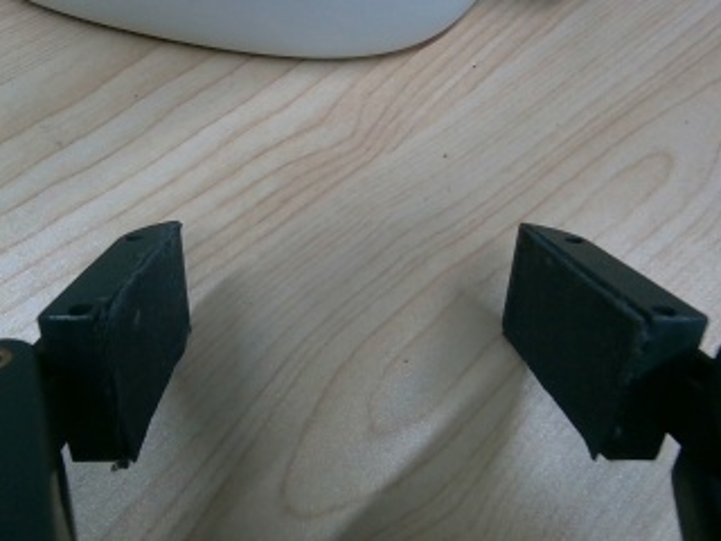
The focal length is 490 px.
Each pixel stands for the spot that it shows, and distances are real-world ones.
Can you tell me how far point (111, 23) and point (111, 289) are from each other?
0.351ft

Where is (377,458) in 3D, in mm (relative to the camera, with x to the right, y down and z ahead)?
(3, 37, 96)

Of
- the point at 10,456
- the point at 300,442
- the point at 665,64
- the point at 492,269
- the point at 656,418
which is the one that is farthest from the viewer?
the point at 665,64

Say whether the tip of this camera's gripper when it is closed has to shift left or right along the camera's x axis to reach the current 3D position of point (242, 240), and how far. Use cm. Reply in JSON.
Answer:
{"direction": "left", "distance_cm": 2.7}

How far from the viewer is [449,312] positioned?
0.363 feet

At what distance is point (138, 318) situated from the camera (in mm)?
71

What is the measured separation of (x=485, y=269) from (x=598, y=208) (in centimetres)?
3.5

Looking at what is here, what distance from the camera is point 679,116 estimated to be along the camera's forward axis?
0.469ft

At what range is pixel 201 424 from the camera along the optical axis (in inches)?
3.75

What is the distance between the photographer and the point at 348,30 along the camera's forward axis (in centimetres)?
13.3

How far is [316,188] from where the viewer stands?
12.2 centimetres

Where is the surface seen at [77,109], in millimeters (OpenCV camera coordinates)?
(-76, -43, 125)

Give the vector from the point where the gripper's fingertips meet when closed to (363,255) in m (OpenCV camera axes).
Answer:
(0.001, -0.005, 0.003)

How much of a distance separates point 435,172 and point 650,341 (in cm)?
7.3

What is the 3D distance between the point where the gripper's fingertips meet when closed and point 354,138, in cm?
4.1

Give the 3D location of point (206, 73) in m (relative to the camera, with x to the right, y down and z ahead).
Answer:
(-0.044, -0.056, 0.134)

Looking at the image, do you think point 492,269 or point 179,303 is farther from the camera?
point 492,269

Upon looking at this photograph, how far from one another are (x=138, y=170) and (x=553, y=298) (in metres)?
0.099

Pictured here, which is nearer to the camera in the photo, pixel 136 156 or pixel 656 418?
pixel 656 418

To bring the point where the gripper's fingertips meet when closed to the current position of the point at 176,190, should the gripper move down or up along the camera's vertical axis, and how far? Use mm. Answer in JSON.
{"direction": "up", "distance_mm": 22}

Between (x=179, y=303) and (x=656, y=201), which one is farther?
(x=656, y=201)

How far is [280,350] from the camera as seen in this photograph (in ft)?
0.339

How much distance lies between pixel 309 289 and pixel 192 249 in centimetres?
2.9

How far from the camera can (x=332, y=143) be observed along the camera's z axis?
12.8 centimetres

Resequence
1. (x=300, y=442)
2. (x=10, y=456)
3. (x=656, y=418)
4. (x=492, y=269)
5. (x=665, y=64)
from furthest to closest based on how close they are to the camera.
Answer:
(x=665, y=64), (x=492, y=269), (x=300, y=442), (x=656, y=418), (x=10, y=456)

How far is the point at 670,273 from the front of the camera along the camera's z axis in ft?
0.396

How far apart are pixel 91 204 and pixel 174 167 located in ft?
0.072
